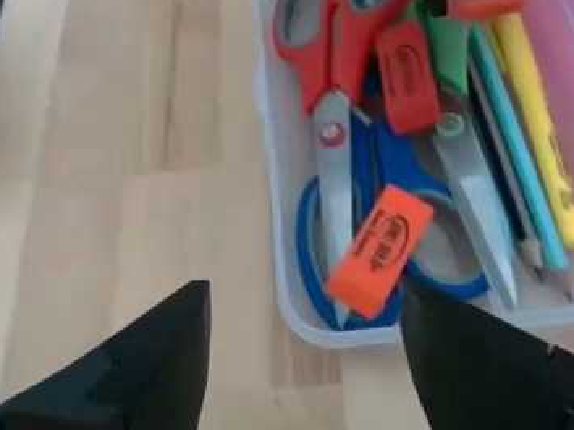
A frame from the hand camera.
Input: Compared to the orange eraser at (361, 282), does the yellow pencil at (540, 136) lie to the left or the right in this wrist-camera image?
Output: right
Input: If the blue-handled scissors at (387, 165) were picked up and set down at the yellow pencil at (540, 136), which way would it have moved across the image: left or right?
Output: right
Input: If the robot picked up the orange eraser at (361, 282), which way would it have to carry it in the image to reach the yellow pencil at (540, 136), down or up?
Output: up
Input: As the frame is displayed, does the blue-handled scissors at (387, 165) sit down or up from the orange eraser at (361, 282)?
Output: up
